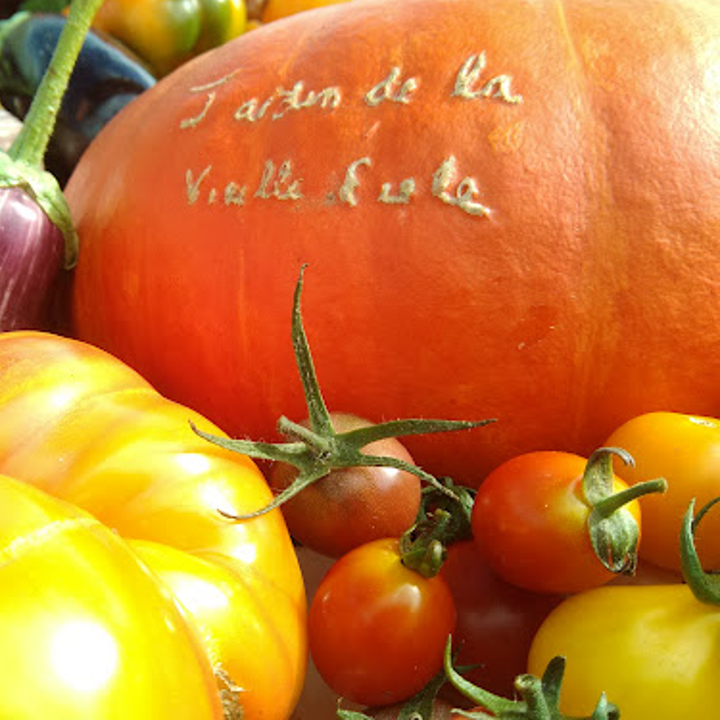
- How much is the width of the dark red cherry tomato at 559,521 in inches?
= 1.1
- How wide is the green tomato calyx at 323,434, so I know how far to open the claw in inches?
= 2.3
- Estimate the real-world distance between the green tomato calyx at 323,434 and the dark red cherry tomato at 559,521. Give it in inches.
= 1.9
